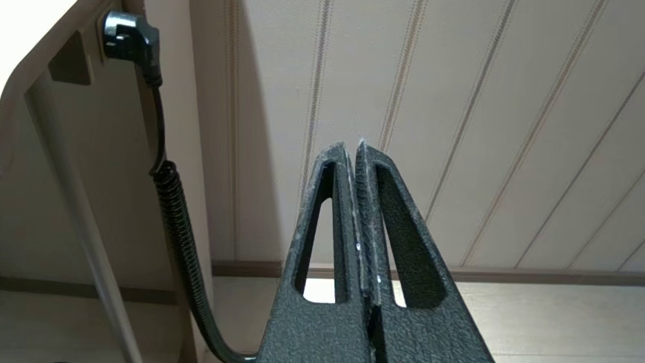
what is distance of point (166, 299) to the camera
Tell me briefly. The distance from the camera to point (166, 299) is 107.7 centimeters.
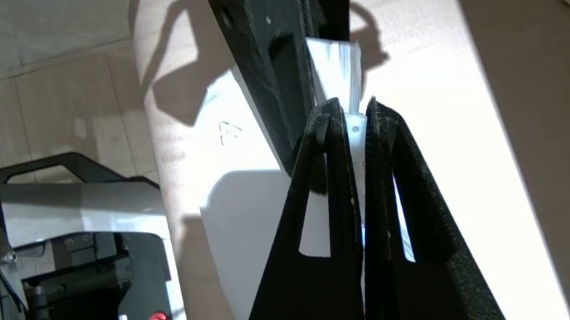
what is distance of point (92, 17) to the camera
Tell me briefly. The distance from the camera to point (92, 17) is 116.3 centimeters.
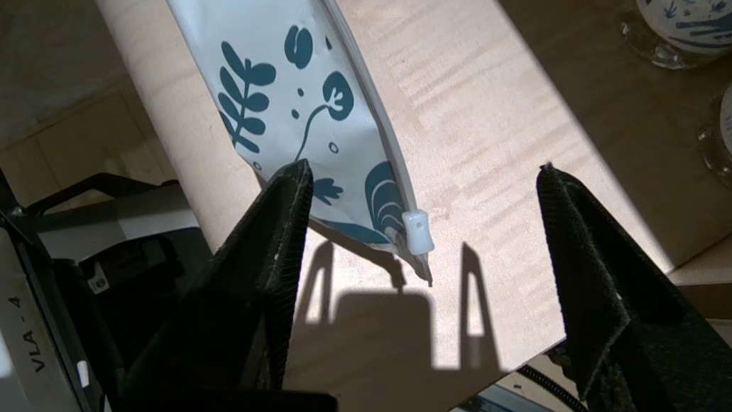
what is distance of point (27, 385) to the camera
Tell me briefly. The distance from the camera to point (27, 385) is 32.8 centimeters.
